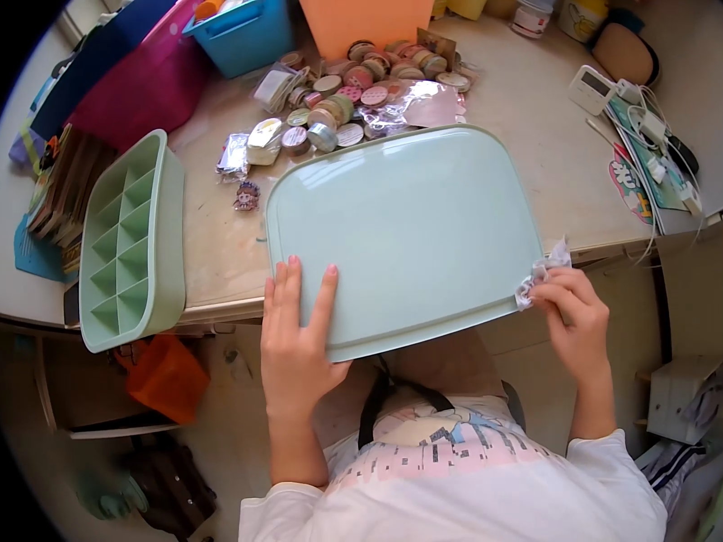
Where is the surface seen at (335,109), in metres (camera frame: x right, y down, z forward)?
(-0.038, -0.203, 0.308)

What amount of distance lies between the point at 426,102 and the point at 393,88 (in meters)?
0.049

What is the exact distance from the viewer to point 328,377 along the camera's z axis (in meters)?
0.271

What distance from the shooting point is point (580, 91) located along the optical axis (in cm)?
29.6

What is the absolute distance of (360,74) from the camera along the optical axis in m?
0.310

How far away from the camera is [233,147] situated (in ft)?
1.116

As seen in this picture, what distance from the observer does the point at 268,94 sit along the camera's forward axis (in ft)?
1.065

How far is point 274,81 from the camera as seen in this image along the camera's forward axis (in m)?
0.319

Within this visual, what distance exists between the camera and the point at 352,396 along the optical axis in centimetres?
46.6

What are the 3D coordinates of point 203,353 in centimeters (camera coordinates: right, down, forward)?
(-69.4, 34.6, 102.8)

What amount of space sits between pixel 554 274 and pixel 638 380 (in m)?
1.327

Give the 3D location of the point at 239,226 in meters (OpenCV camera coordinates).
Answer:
(-0.158, -0.056, 0.328)

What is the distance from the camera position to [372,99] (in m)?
0.311

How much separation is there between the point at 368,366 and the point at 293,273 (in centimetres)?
32.7

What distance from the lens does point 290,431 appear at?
0.878 feet
